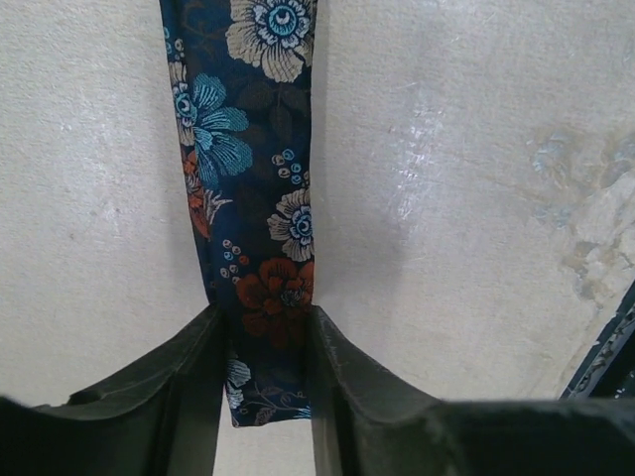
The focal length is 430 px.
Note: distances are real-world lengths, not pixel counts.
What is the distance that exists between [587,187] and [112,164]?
15.2 centimetres

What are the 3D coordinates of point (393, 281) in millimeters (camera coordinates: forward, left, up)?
(160, -27, -16)

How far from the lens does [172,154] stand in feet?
0.420

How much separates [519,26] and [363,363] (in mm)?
97

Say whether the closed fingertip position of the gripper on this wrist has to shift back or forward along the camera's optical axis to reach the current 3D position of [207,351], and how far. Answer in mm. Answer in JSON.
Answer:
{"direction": "back", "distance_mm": 42}

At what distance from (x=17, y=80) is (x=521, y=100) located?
144 mm

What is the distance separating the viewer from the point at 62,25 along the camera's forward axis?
107 mm

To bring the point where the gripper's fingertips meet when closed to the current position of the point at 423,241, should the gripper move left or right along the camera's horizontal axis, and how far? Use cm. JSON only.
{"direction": "right", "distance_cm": 5.4}

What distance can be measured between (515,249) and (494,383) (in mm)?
72

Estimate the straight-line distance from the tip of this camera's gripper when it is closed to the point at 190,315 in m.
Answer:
0.035

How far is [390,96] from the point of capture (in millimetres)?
124

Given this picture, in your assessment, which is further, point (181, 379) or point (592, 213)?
point (592, 213)

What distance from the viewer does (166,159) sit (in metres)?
0.129

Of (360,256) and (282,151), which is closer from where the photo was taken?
(282,151)

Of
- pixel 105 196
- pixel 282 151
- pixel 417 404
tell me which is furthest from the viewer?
pixel 105 196

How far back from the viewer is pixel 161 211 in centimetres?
13.8

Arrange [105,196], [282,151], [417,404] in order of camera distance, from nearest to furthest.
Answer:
1. [417,404]
2. [282,151]
3. [105,196]

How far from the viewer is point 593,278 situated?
165 mm

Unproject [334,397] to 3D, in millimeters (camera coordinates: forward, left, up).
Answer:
(74, -3, -27)

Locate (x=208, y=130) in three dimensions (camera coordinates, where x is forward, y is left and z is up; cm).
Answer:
(10.6, 2.7, 2.7)

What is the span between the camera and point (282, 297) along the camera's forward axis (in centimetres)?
12.9

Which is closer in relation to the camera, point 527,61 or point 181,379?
point 181,379

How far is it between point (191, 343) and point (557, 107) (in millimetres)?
122

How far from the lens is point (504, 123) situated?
0.430 feet

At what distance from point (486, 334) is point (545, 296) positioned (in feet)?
0.087

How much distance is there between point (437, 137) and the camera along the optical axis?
13.2 centimetres

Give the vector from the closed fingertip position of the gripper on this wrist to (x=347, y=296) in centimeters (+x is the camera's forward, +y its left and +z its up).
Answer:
(1.5, -2.9, 0.3)
